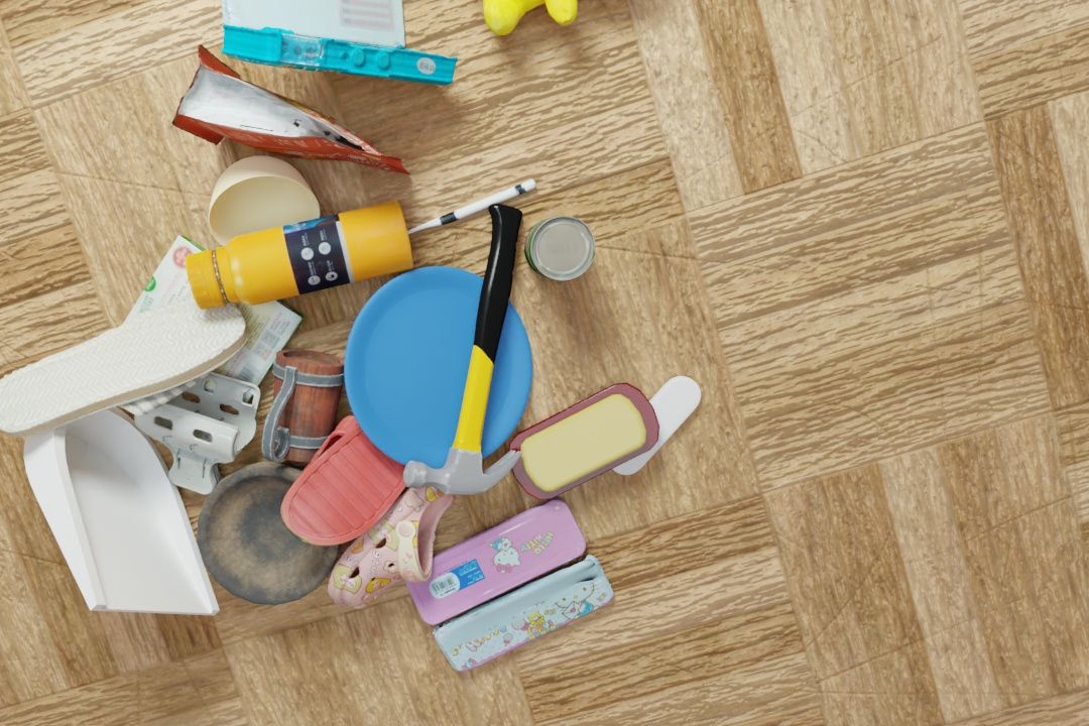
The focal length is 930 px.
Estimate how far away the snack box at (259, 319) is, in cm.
105.6
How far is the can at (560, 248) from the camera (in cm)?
98.2
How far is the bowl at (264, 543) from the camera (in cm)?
106.2
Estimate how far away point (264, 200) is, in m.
0.97
